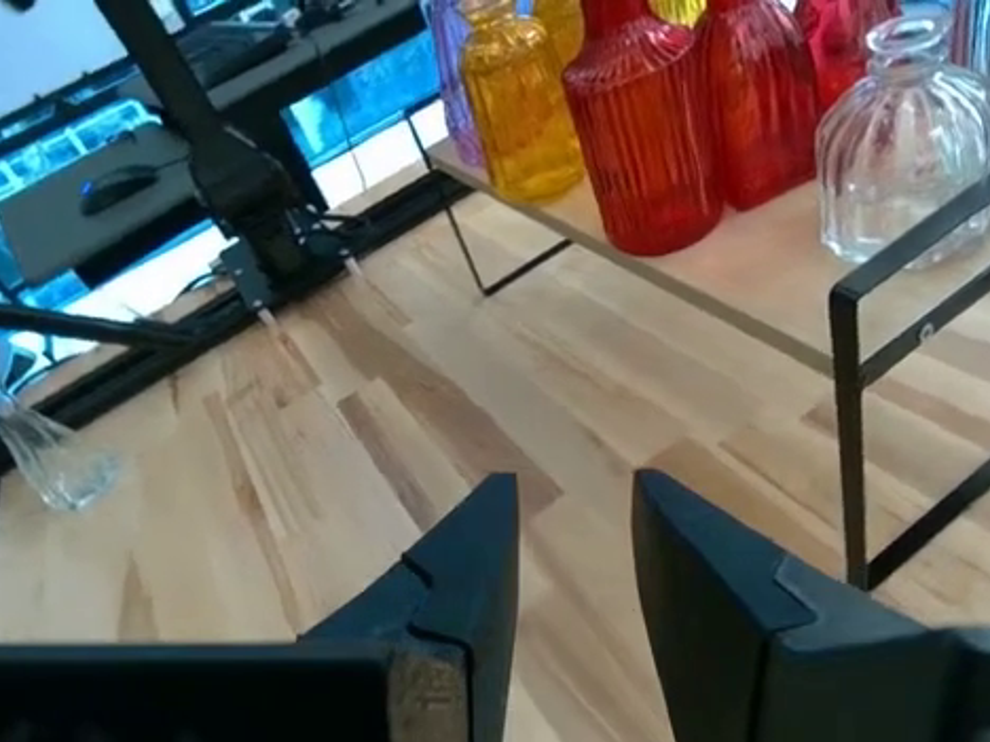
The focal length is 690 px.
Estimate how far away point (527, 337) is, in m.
0.573
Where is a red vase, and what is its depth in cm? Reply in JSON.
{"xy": [633, 72], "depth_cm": 28.4}
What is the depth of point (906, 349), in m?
0.252
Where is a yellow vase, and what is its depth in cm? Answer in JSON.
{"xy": [510, 62], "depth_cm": 36.9}
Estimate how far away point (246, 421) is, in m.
0.621
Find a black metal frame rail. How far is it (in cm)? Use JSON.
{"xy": [859, 371], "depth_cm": 24.3}
